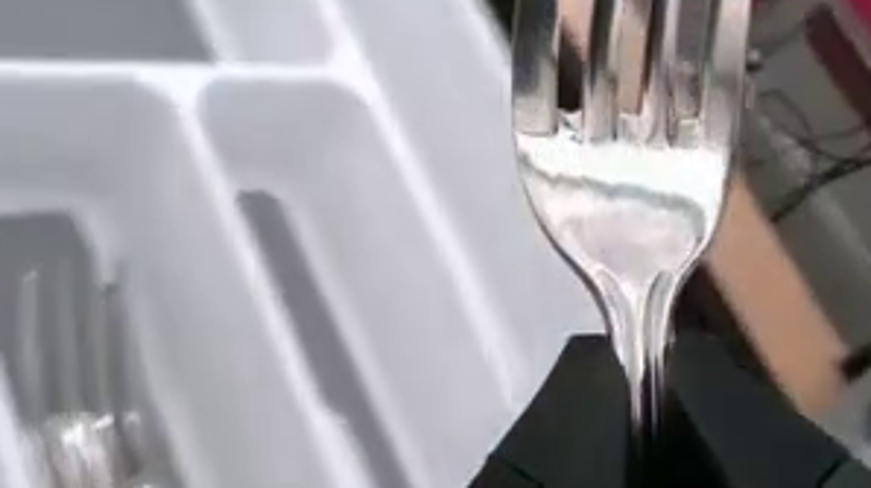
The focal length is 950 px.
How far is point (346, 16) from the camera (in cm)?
31.4
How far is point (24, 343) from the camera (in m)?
0.200
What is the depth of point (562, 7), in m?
0.102
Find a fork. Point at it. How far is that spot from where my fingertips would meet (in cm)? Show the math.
Where the fingertips would meet: pixel (630, 388), depth ≈ 11.0 cm
Fork: pixel (624, 170), depth ≈ 10.2 cm
Forward = object depth - fingertip depth = 10.2 - 11.0 = -0.8 cm
Right of the fingertips ≈ -0.1 cm
Down from the fingertips ≈ -2.5 cm
Distance = √(forward² + right² + down²) = √((-0.8)² + (-0.1)² + (-2.5)²) = 2.6 cm
